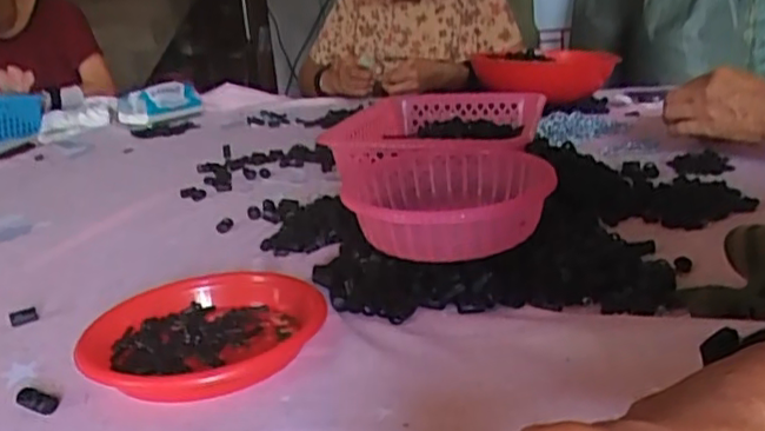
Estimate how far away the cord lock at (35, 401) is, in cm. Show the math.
Edge pixels: (17, 393), (57, 408)
Physical size ~ 2.7 cm
Size in pixels = sqrt((57 - 17)**2 + (408 - 393)**2) = 43 px
Focal length ~ 710 px
Depth = focal length * physical size / size in pixels = 710 * 2.7 / 43 = 44.6 cm
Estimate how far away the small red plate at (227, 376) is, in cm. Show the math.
Edge pixels: (75, 365), (327, 309)
Physical size ~ 18.0 cm
Size in pixels = sqrt((327 - 75)**2 + (365 - 309)**2) = 258 px
Depth = focal length * physical size / size in pixels = 710 * 18.0 / 258 = 49.5 cm
